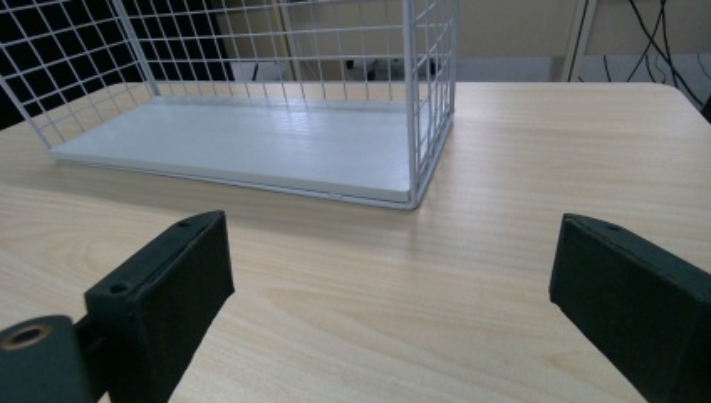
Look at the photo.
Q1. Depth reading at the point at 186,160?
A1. 13.2 inches.

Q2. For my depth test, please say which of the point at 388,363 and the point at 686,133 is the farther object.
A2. The point at 686,133.

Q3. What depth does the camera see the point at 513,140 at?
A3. 12.2 inches.

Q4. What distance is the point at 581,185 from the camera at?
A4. 9.8 inches.

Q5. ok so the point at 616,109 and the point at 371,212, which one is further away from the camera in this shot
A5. The point at 616,109.

